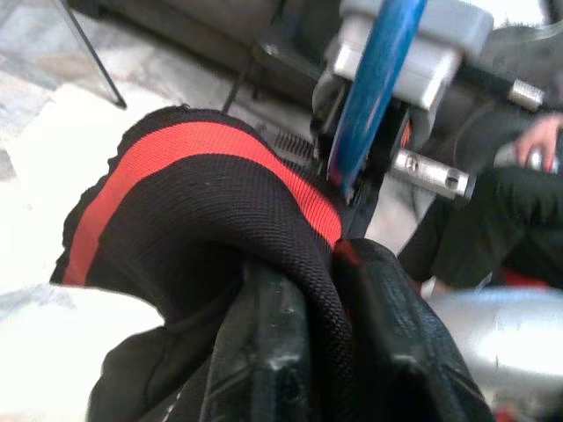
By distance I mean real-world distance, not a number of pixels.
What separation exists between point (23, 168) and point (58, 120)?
0.19 metres

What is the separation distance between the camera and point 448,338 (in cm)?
6.3

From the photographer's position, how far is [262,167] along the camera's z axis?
0.09 metres

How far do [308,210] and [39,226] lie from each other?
924mm

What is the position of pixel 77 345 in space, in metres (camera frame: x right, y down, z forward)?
(-0.419, 0.273, 0.716)

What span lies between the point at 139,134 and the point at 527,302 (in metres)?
0.29

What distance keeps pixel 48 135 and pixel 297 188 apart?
1.09m

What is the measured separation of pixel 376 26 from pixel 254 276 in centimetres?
6.2

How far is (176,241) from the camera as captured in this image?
83 mm

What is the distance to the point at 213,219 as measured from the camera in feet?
0.25

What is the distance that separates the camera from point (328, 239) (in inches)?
3.90

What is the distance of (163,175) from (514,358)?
0.27 meters

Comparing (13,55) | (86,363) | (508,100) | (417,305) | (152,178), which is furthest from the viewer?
(13,55)

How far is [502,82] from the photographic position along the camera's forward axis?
14.4 cm

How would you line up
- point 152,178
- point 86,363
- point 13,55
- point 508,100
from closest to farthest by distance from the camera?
point 152,178, point 508,100, point 86,363, point 13,55

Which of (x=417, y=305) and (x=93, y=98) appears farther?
(x=93, y=98)

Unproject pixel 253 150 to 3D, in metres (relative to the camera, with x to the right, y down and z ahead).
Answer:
(-0.008, -0.016, 0.097)

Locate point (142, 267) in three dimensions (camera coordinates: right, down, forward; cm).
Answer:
(-3.7, 1.5, 9.2)

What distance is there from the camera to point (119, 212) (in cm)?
9.7

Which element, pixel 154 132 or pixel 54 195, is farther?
pixel 54 195

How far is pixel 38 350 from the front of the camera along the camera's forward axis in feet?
2.26

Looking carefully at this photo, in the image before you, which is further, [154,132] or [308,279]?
[154,132]

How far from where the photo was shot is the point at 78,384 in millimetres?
681
